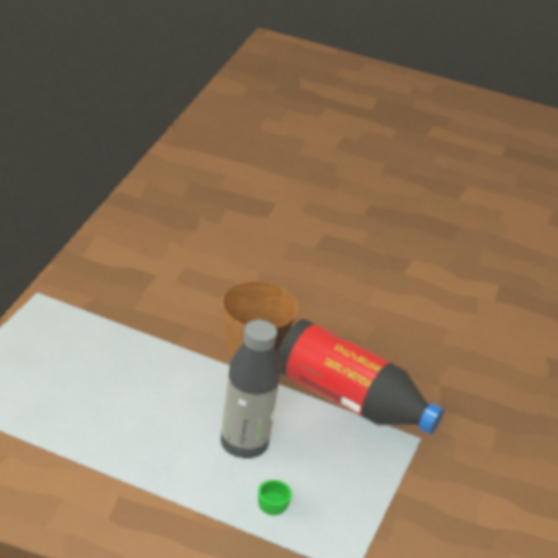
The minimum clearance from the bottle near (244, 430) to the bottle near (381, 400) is 7cm.
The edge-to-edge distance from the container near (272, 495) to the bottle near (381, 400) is 13cm.
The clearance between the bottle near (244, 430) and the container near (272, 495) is 5cm.
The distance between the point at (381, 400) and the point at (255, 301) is 21cm.
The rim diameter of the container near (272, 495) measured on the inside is 3cm.
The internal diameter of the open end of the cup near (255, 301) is 8cm.
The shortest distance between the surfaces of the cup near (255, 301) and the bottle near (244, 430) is 8cm.
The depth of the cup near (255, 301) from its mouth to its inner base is 6cm.
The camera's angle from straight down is 53°.
